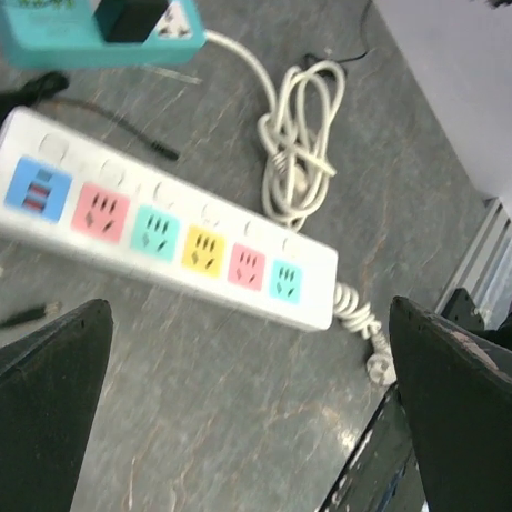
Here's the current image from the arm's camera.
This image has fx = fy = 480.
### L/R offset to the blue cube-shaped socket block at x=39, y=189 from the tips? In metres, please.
left 0.134 metres

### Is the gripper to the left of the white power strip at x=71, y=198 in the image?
no

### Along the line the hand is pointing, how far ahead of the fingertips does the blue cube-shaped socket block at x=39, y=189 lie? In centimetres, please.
14.2 centimetres

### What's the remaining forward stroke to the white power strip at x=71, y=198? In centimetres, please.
14.6 centimetres

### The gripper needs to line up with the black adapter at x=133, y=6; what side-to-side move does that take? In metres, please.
left 0.076 metres

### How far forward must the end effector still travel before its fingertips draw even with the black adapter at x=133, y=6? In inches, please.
9.6 inches

